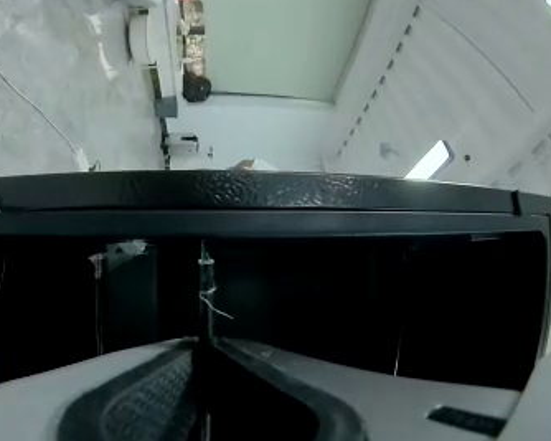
Operator: Which is nearest the camera out of the spot at (370, 42) and the spot at (15, 228)? Reply in plain English.
Robot: The nearer one is the spot at (15, 228).
Operator: Tell me the distance between the camera and the spot at (289, 118). Reply in plain English.
Robot: Around 3524 mm.
Operator: Guess how far the spot at (50, 165) is from the lens. Reply in plain English.
Robot: Depth: 730 mm.
Operator: Say how far the spot at (370, 42) is from the spot at (200, 131). Reply in plain English.
Robot: About 2517 mm, straight-line.
Operator: Can you tell how far the spot at (200, 131) is from the camera? Reply in plain English.
Robot: Around 3429 mm.
Operator: What's the depth to the spot at (88, 213)? Reply in plain English.
Robot: Roughly 105 mm.
